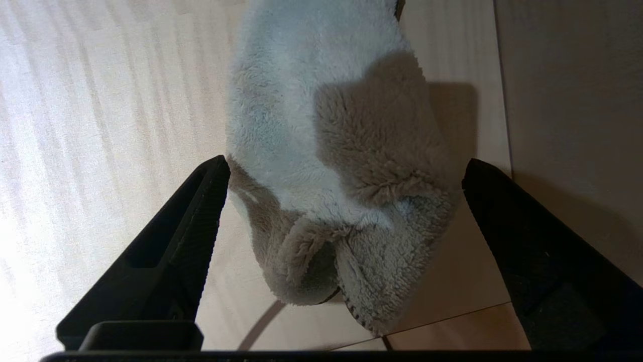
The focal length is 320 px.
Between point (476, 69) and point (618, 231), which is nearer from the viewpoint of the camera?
point (618, 231)

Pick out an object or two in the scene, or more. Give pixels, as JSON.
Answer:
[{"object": "crumpled white fluffy cloth", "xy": [326, 151]}]

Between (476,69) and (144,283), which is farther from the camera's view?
(476,69)

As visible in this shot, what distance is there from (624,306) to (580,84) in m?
0.123

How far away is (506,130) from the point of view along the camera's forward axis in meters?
0.207

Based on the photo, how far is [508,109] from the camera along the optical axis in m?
0.202

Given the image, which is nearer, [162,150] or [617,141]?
[617,141]

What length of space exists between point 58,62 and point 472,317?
0.277 meters

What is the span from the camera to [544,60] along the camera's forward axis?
0.538 feet

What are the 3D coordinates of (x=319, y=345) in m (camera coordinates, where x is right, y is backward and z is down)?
(-0.001, -0.202, 0.101)

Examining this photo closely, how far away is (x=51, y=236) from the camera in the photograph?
0.566 feet

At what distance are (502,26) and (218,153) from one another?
0.177 meters

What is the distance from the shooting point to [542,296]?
0.263ft

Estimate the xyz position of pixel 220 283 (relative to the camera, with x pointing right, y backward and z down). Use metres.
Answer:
(-0.059, -0.187, 0.059)

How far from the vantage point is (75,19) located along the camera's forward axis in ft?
0.512

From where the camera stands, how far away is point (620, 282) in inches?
2.73

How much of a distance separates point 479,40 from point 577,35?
0.057 m

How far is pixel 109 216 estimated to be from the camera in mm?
174
